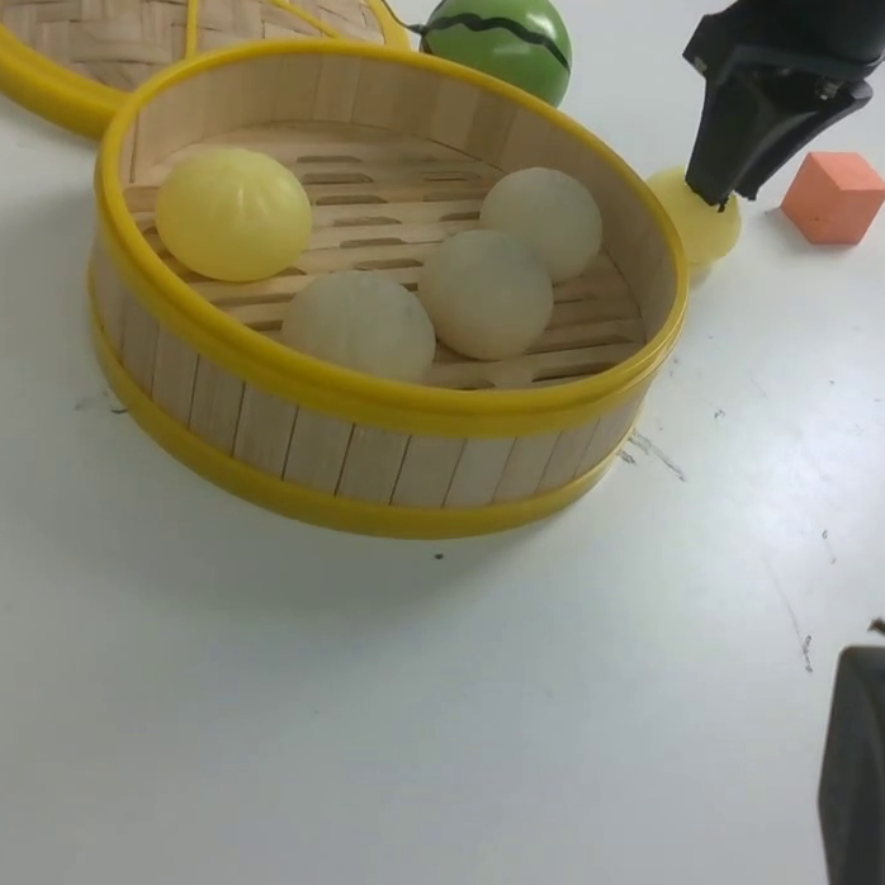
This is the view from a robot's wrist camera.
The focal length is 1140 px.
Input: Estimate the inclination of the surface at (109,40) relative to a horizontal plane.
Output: 15°
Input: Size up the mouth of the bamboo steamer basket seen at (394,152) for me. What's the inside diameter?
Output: 0.21 metres
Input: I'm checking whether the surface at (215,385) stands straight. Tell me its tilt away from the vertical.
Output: 3°
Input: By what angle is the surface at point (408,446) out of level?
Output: 88°
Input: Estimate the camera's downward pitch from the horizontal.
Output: 44°
